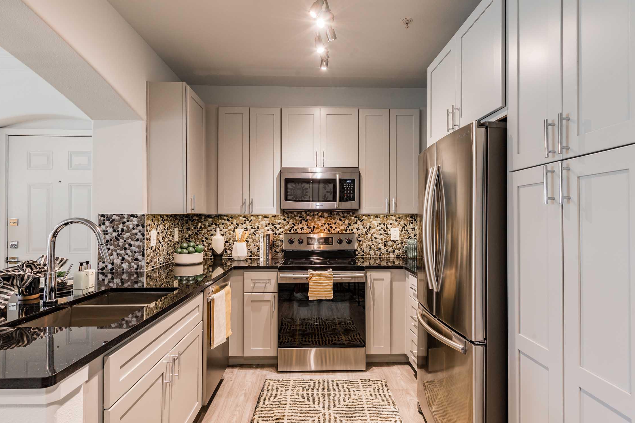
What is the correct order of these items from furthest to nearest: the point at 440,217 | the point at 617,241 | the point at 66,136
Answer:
the point at 66,136
the point at 440,217
the point at 617,241

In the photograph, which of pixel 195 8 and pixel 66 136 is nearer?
pixel 195 8

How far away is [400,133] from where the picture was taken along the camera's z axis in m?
3.55

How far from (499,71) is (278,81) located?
7.90 ft

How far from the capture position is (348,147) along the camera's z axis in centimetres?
353

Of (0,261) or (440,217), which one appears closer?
(440,217)

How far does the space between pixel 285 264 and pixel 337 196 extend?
0.84 m

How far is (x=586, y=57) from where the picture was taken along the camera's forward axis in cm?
115

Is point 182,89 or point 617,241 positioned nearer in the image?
point 617,241

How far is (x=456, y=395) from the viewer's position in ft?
5.86

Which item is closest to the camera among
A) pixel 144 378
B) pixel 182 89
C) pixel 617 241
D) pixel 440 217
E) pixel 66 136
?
pixel 617 241

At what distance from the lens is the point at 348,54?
2965mm

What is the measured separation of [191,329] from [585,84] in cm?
223

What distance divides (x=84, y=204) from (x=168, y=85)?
1.53 metres

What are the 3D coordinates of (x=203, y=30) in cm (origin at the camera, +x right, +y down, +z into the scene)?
(-82, -131, 259)

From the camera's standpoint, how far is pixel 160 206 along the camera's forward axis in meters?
2.83

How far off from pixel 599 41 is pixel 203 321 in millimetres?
2466

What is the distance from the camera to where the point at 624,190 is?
100cm

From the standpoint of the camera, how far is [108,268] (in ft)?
8.90

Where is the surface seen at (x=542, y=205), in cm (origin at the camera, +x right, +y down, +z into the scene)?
(88, -2, 137)

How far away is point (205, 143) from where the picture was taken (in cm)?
343

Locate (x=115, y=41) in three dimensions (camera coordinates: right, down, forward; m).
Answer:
(-1.32, -1.11, 2.35)

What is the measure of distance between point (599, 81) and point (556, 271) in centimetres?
66
